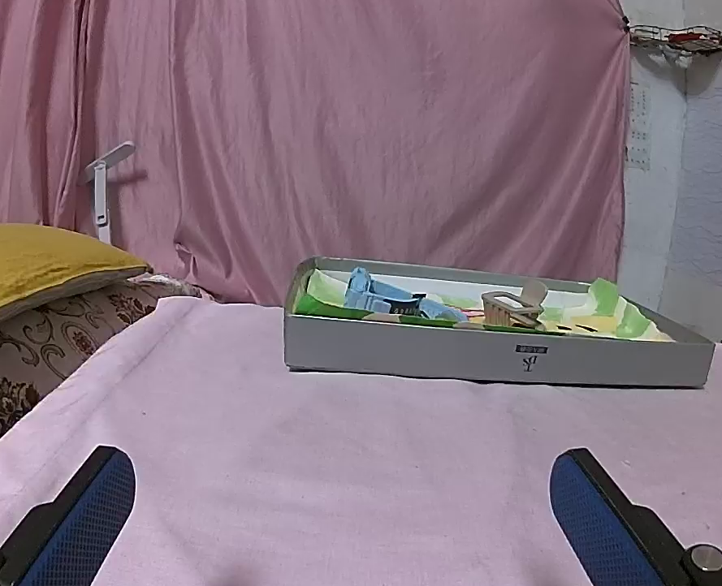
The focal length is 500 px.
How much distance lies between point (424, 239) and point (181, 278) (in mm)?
687

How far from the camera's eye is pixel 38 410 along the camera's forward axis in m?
0.230

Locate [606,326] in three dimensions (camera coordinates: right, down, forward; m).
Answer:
(0.259, 0.034, 0.482)

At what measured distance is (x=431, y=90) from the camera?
1253 millimetres

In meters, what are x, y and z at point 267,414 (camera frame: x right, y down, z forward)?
(-0.050, 0.066, 0.262)

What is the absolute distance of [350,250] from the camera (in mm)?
1377

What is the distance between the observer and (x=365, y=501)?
200mm

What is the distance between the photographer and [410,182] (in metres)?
1.327

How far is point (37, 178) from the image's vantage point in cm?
129.0

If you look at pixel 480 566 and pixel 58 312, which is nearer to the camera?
pixel 480 566

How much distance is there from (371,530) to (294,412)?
0.098m

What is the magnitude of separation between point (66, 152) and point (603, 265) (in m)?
1.631

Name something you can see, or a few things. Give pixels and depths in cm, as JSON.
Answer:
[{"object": "shallow grey tray", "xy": [498, 357], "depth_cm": 31.8}, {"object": "pink curtain", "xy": [269, 29], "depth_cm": 122.4}, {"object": "white lamp", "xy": [100, 203], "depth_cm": 127.2}]

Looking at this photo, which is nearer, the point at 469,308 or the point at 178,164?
the point at 469,308

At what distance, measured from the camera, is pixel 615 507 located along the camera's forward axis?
0.080 m

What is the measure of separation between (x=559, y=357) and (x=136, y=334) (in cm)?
30.3

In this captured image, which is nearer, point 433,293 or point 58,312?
point 433,293

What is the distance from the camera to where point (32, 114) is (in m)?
1.213
